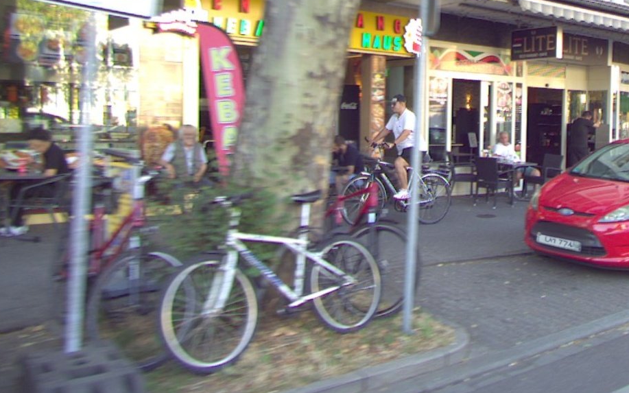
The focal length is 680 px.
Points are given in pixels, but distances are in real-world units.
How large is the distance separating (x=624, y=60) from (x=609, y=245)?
35.5 feet

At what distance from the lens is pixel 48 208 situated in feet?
26.1

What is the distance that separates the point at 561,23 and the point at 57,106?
1042cm

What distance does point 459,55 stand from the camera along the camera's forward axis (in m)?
12.5

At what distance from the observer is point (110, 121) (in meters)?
13.2

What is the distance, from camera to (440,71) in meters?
12.4

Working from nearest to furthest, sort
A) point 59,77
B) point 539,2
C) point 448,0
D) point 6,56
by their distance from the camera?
point 6,56 < point 539,2 < point 448,0 < point 59,77

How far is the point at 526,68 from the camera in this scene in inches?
579

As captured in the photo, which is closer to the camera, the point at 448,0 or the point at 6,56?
the point at 6,56

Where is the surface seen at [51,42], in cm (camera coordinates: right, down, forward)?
(-331, -192, 921)

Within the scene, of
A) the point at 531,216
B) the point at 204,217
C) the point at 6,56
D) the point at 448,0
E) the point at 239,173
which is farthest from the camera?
the point at 448,0

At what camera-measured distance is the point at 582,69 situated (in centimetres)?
1575

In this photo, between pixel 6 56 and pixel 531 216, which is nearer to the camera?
pixel 531 216

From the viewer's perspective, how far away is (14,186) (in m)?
8.27

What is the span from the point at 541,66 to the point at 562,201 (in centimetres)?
895

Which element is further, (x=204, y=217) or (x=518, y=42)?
(x=518, y=42)

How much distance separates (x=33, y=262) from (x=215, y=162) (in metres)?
3.40

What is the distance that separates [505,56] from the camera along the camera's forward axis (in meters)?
13.3

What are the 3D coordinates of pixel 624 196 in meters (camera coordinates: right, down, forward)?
(3.18, 0.01, 6.64)

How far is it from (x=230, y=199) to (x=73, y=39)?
6.07 m

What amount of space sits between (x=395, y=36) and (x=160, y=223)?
8276 mm

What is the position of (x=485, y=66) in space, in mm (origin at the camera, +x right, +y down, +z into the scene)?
(3409, -2470, 13068)

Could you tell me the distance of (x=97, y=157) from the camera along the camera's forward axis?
9476 millimetres
